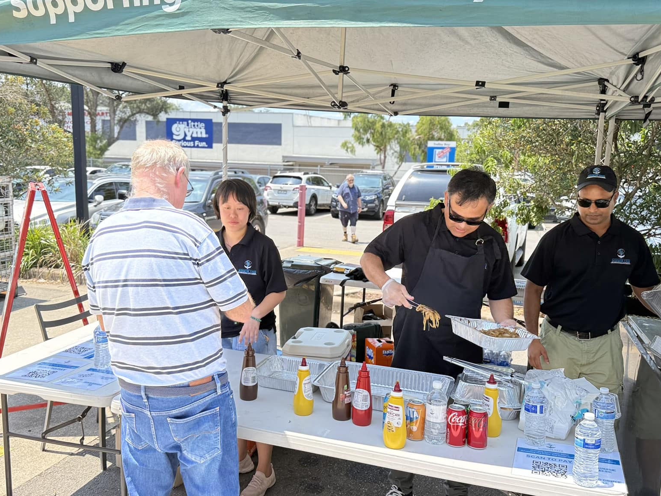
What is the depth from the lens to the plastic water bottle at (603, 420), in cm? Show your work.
Opposite edges: (604, 387), (604, 453)
Actual size across the line of sight ≈ 27.7 cm
Apparent size = 453 - 387 = 66 px
Focal length ≈ 570 px
Depth = focal length × actual size / apparent size = 570 × 27.7 / 66 = 239.2 cm
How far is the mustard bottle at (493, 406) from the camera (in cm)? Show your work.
Opposite edges: (490, 375), (496, 437)
Actual size across the line of sight ≈ 26.6 cm
Apparent size = √((496 - 490)² + (437 - 375)²) = 62 px
Depth = focal length × actual size / apparent size = 570 × 26.6 / 62 = 244.5 cm
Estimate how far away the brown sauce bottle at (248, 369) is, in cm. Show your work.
Opposite edges: (251, 344), (246, 400)
Actual size across the line of sight ≈ 26.8 cm
Apparent size = √((251 - 246)² + (400 - 344)²) = 56 px
Depth = focal length × actual size / apparent size = 570 × 26.8 / 56 = 272.8 cm
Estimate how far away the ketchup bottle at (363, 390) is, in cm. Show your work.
Opposite edges: (363, 363), (362, 426)
Actual size across the line of sight ≈ 27.7 cm
Apparent size = √((363 - 362)² + (426 - 363)²) = 63 px
Depth = focal length × actual size / apparent size = 570 × 27.7 / 63 = 250.6 cm
